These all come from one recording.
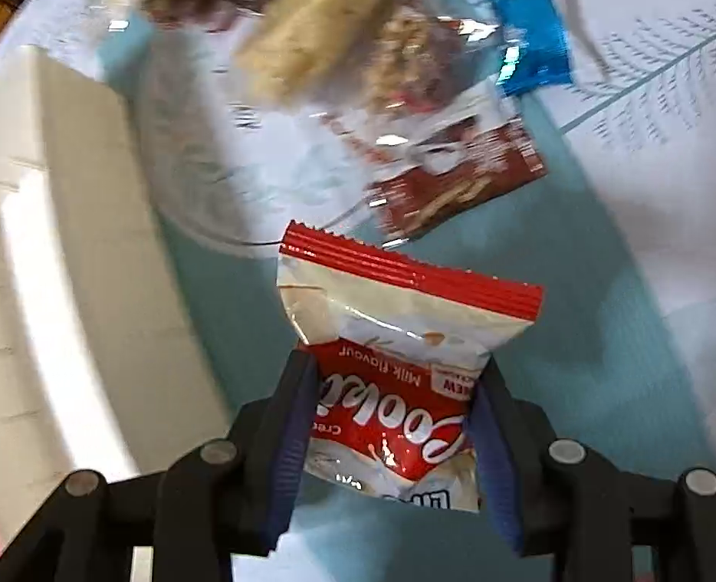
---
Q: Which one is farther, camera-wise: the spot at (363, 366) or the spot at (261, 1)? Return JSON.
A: {"answer": "spot at (261, 1)"}
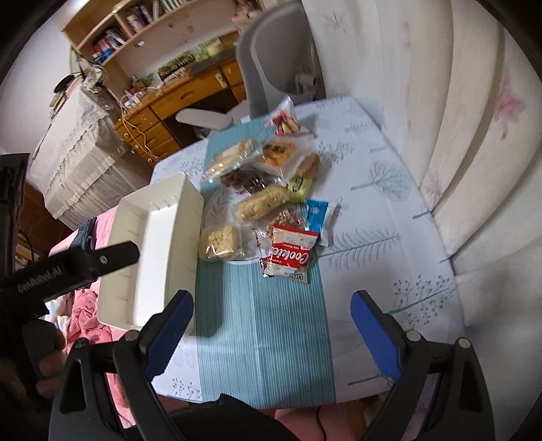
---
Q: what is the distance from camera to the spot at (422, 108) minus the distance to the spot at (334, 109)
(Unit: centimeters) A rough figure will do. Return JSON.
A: {"answer_cm": -28}
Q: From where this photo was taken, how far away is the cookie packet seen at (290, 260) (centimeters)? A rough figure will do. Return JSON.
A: {"answer_cm": 34}
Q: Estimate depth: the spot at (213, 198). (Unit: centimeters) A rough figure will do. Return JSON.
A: {"answer_cm": 46}
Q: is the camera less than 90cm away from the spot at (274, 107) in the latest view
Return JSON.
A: {"answer": true}
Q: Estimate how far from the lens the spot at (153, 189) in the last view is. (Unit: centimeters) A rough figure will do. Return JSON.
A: {"answer_cm": 41}
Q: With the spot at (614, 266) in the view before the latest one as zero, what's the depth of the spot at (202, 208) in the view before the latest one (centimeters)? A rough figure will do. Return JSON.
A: {"answer_cm": 6}
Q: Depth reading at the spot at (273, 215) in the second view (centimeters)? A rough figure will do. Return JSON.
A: {"answer_cm": 39}
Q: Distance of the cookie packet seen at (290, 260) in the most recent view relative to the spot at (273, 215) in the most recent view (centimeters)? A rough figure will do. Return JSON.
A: {"answer_cm": 9}
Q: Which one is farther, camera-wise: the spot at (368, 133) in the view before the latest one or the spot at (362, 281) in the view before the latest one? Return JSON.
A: {"answer": "spot at (368, 133) in the view before the latest one"}
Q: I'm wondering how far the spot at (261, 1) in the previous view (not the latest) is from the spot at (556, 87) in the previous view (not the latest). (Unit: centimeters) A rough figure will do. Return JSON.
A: {"answer_cm": 18}
